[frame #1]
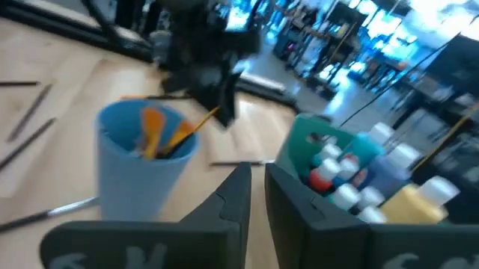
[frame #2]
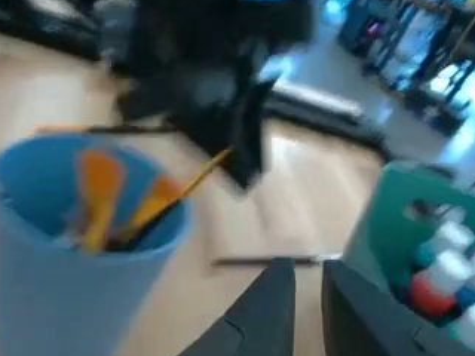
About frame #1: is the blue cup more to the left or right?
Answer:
Left.
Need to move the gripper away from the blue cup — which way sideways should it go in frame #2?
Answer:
Right.
